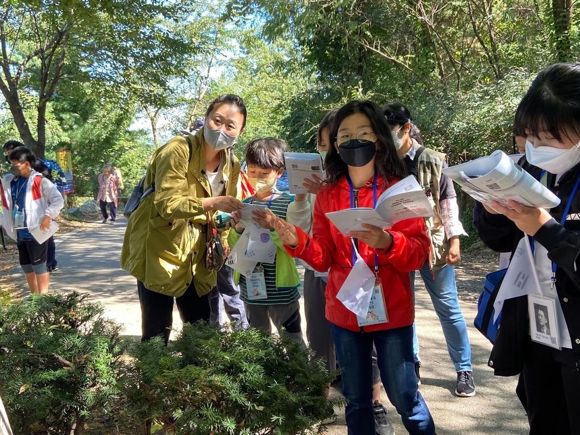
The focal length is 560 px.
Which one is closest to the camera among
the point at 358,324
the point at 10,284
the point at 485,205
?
the point at 485,205

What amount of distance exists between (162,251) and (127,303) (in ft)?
13.8

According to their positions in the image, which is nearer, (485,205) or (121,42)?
(485,205)

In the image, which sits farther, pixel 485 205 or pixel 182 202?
pixel 182 202

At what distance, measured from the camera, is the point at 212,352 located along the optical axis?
7.97ft

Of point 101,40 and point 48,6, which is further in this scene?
point 101,40

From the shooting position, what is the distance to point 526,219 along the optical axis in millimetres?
1874

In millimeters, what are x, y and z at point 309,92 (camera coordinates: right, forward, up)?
(585, 16385, 3668)

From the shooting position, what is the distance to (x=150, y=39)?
51.4 feet

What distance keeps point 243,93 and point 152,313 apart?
125 feet

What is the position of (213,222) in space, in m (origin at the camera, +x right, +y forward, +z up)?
(-0.51, 3.74, -0.03)

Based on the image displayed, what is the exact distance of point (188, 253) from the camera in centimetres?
350

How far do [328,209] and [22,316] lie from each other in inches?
71.7

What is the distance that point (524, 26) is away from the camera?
38.4 ft

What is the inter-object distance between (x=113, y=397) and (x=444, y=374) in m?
2.76

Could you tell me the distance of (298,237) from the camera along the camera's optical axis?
277 centimetres

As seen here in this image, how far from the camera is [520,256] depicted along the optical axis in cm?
214

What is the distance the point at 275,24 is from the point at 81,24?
4.16 meters

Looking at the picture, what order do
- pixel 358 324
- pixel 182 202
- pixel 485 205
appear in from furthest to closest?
pixel 182 202 → pixel 358 324 → pixel 485 205

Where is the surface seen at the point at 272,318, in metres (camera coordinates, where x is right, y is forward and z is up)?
(-0.12, 3.95, -0.71)

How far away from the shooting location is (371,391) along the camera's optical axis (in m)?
2.74

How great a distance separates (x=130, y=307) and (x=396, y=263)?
5169mm

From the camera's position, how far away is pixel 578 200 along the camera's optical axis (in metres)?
1.90
